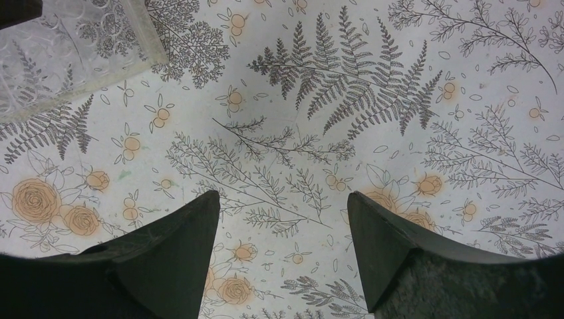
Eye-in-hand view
how much do we shift the wrist sideways to center the fingers on the floral table cover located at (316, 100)
Measure in centimetres. Digits only. Count right as positive.
2.7

How far away along the pointing direction is the floral table cover from the gripper fingertips? Measure in centimetres. Digits only.
11.0

